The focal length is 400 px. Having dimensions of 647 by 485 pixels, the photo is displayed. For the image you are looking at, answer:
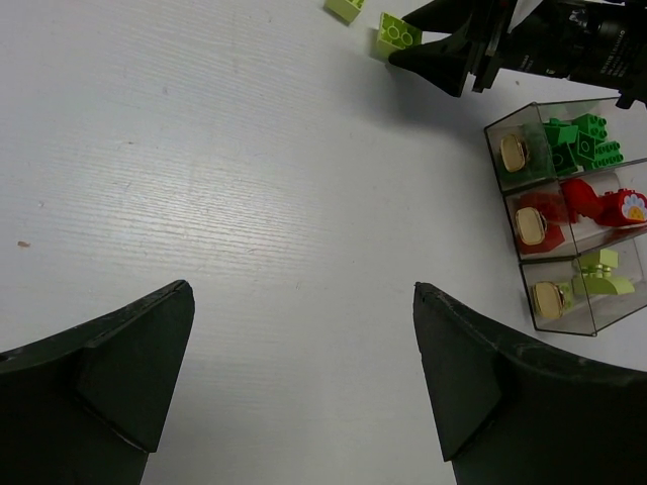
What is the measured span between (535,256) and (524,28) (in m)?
0.227

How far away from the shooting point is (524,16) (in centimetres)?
29.3

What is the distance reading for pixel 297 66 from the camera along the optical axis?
0.363 meters

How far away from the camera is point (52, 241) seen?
27.2cm

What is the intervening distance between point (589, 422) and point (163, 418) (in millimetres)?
114

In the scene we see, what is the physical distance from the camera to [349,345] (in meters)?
0.350

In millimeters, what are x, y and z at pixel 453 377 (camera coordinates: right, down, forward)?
(37, 35, 105)

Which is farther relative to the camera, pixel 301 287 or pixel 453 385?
pixel 301 287

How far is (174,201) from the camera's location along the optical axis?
0.307 metres

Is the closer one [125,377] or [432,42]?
[125,377]

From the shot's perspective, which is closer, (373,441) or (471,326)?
(471,326)

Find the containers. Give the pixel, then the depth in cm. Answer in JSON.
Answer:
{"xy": [511, 197], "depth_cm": 43.4}

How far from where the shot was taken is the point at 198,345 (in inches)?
11.87

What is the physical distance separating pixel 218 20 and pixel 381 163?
0.192 m

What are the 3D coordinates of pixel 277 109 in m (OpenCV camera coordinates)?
(-0.034, -0.121, 0.350)

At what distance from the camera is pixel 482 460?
0.087m

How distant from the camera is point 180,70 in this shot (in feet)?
1.051

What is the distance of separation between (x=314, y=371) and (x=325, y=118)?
22.7 centimetres
